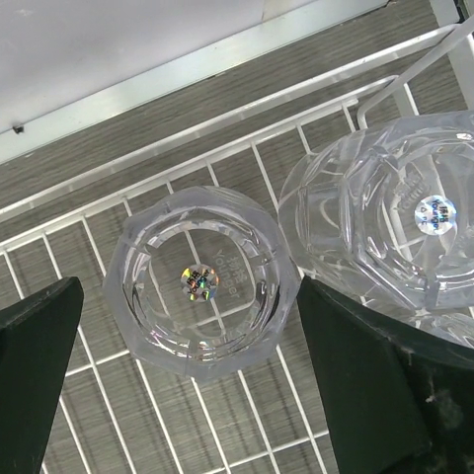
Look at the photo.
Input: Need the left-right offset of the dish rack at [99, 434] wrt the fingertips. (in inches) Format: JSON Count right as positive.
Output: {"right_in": -2.6}
